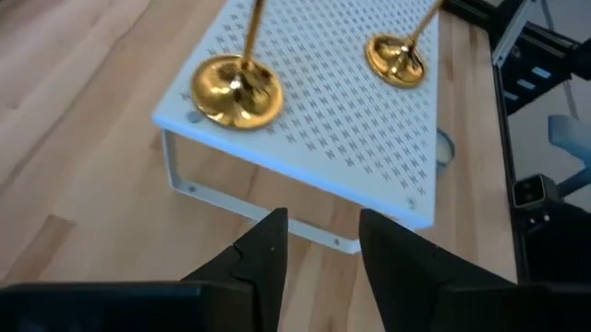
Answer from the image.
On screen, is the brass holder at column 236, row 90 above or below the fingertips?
Above.
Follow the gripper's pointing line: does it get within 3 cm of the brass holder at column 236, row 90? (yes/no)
No.
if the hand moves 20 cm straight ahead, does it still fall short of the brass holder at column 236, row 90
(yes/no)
No.
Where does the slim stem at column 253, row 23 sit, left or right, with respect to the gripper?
left
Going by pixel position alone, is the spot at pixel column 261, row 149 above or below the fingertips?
Above.
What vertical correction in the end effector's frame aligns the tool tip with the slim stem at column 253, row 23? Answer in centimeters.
up by 7.5
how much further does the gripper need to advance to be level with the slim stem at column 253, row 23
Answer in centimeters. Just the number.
9.2
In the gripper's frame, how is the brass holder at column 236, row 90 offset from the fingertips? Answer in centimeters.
left by 5.3, then up by 3.5, then forward by 11.6
